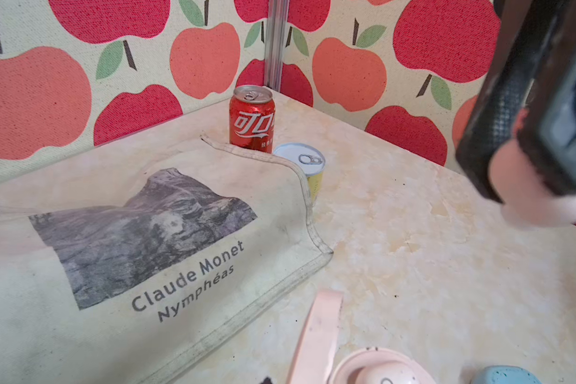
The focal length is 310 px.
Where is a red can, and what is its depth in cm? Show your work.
Position in the image: (253, 99)
Edge pixels: (229, 117), (273, 119)
Size in pixels = sqrt((273 - 229)^2 + (119 - 117)^2) = 44 px
Actual size ≈ 6.0 cm
Distance from the camera = focal length * actual size / size in pixels = 310 * 6.0 / 44 = 42.3 cm
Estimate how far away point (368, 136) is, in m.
0.65
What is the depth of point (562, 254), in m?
0.46
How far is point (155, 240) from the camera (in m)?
0.27
